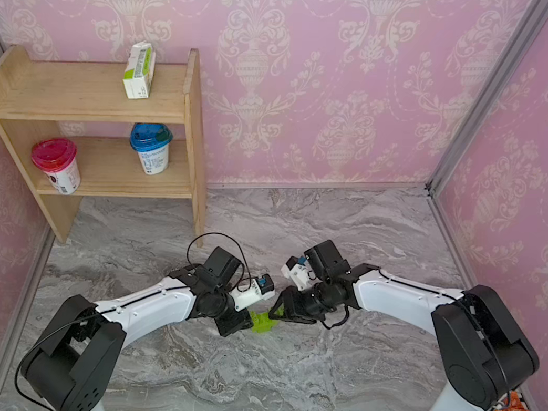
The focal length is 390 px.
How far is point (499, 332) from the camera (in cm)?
51.2
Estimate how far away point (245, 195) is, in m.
1.21
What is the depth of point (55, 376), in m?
0.47
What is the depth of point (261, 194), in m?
1.22
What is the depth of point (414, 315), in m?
0.57
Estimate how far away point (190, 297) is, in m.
0.63
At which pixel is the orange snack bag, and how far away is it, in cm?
(513, 410), 80.1 cm
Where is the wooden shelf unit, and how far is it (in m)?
(69, 145), 0.867 m
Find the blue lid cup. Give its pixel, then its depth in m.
(152, 147), 0.881 m
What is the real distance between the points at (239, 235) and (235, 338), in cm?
30.4
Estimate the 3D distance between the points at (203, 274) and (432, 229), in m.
0.76
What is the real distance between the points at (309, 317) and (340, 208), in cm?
46.0
